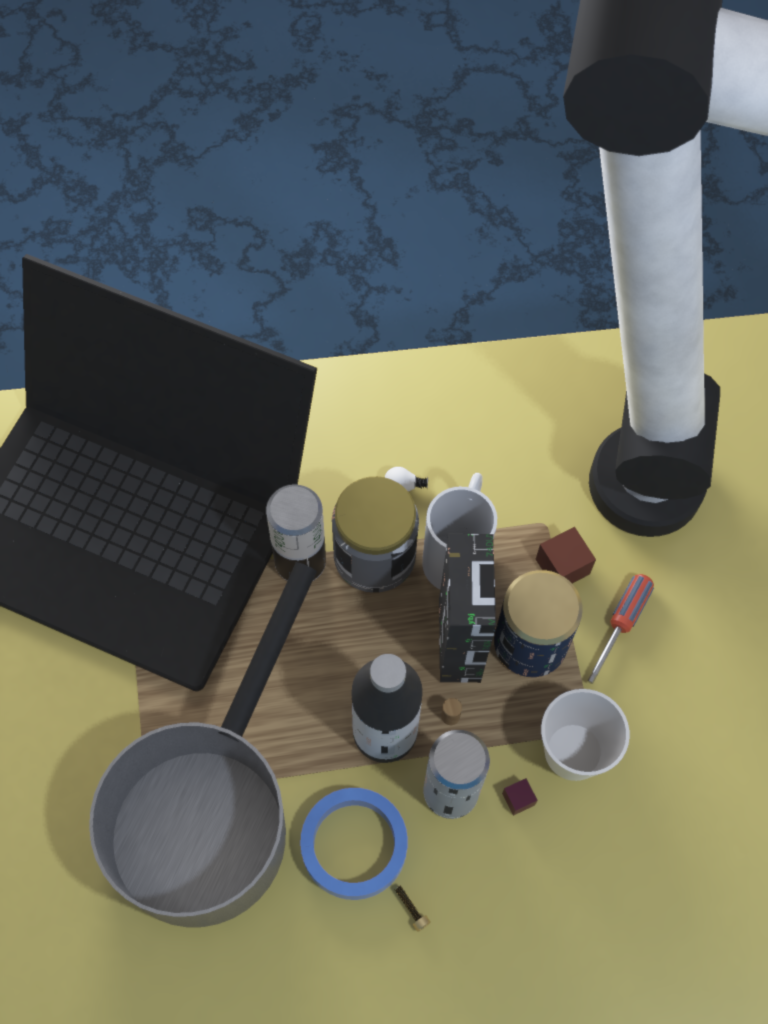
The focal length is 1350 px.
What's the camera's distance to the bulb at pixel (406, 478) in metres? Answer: Looks like 1.40 meters.
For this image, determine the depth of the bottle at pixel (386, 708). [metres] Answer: About 1.17 meters.
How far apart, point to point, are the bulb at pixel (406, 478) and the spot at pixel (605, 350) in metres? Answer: Roughly 0.28 meters.
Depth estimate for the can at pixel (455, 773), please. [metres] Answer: Somewhere near 1.17 meters.
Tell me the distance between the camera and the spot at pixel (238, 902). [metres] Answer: The spot at pixel (238, 902) sits about 1.18 meters away.
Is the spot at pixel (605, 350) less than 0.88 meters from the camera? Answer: nope
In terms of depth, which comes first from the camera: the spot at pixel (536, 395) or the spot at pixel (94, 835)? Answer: I'd say the spot at pixel (94, 835).
